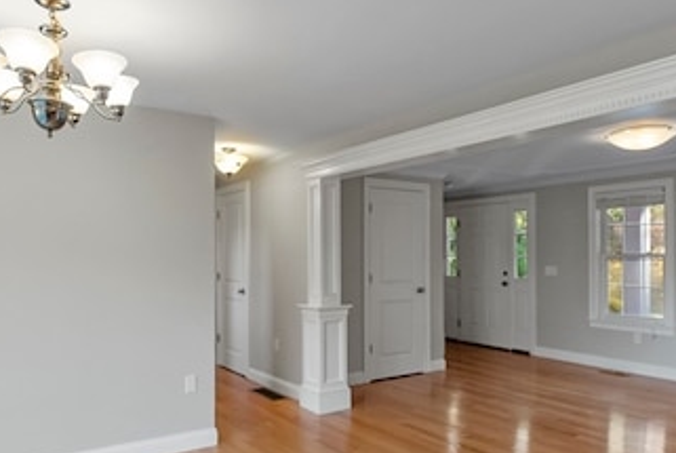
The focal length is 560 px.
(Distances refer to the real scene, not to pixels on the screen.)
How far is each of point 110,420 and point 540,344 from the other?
17.9ft

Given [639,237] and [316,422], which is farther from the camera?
[639,237]

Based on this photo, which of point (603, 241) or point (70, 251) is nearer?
point (70, 251)

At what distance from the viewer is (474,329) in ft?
26.2

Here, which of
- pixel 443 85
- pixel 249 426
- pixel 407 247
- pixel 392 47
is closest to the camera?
pixel 392 47

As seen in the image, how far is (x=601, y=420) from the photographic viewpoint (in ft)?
14.4

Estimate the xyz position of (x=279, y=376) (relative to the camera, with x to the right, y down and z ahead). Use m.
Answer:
(-0.58, 1.49, 5.41)

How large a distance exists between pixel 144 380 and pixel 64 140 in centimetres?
161

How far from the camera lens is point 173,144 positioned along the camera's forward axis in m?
3.90

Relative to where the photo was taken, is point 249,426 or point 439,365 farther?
point 439,365

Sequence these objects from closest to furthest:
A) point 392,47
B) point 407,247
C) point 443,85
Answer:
point 392,47 < point 443,85 < point 407,247

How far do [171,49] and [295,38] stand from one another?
62cm

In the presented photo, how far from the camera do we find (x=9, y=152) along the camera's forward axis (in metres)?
3.35

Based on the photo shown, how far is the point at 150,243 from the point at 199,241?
0.33m

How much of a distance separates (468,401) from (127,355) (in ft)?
9.87

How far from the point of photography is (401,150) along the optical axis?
3873mm

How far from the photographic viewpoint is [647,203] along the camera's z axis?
6.23 m

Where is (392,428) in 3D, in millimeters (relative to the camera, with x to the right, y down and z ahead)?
(424, 1575, 4194)

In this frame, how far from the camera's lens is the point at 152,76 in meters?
3.16

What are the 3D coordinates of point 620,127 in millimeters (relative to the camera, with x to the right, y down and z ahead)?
(2097, -715, 4204)

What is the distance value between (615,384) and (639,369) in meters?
0.69

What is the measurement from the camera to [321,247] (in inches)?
191

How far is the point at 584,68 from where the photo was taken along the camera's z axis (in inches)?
109
